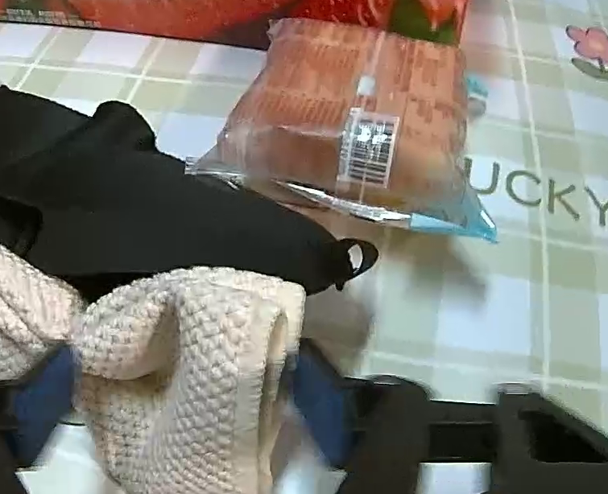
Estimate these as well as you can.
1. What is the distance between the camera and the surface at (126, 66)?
12 inches
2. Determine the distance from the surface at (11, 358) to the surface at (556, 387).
7 inches
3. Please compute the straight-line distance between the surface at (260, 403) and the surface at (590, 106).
10 inches
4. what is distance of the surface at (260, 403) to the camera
6 inches
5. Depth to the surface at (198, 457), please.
6 inches
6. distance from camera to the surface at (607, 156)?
11 inches
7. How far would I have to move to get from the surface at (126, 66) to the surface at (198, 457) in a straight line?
9 inches
